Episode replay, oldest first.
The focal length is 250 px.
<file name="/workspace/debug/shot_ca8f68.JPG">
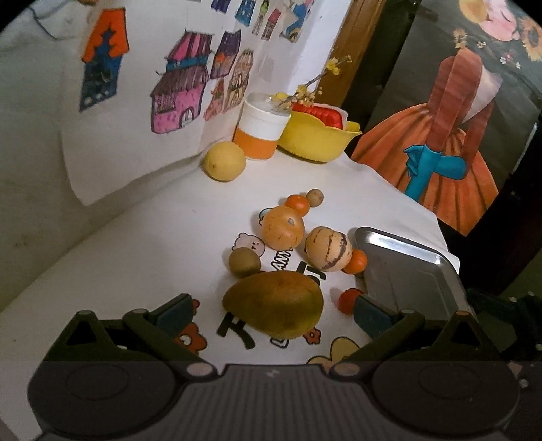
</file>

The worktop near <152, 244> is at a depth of 221 mm.
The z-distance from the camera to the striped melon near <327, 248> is 249 mm.
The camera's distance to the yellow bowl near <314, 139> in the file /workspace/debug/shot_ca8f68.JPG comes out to 454 mm.
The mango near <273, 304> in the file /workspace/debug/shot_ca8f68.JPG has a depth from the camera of 168 mm.
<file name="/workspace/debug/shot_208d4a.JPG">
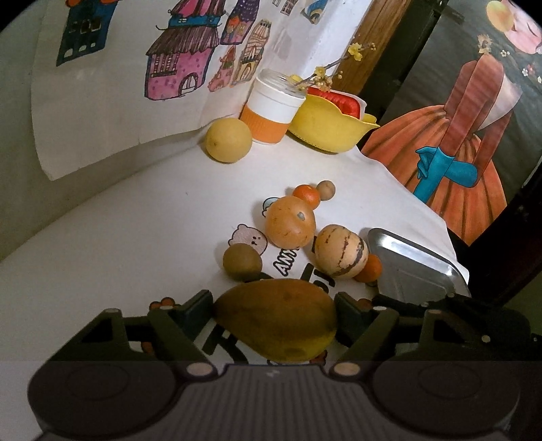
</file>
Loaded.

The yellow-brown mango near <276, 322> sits 125 mm from the camera.
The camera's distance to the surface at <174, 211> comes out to 210 mm.
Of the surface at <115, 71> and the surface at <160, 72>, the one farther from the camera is the surface at <160, 72>.
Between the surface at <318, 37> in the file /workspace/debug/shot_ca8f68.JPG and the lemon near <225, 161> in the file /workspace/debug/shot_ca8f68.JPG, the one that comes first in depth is the lemon near <225, 161> in the file /workspace/debug/shot_ca8f68.JPG.
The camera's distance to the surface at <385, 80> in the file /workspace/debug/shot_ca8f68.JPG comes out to 664 mm.
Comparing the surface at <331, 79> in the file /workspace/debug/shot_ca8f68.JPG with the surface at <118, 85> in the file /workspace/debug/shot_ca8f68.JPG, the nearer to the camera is the surface at <118, 85> in the file /workspace/debug/shot_ca8f68.JPG.
